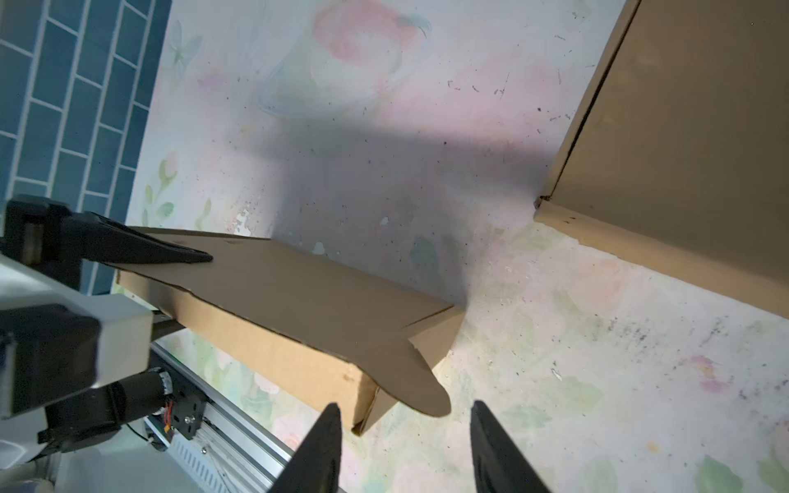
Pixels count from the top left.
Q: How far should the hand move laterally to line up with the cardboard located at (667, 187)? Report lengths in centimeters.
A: That's 18.5 cm to the right.
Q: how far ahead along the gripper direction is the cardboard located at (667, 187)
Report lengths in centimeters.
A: 12.8 cm or so.
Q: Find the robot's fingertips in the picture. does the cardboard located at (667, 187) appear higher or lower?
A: In the picture, the cardboard located at (667, 187) appears higher than the robot's fingertips.
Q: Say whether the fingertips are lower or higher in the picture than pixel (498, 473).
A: The fingertips are higher in the picture.
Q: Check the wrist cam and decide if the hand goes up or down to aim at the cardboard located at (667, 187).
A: Up in the wrist-cam view.
